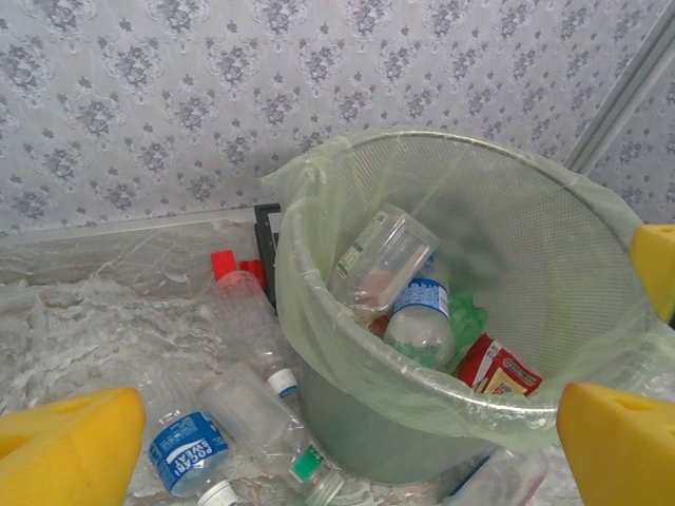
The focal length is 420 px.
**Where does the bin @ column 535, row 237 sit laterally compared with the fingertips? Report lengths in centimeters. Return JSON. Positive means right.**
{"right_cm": 18.0}

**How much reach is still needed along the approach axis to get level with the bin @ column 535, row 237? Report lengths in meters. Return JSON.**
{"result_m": 0.296}

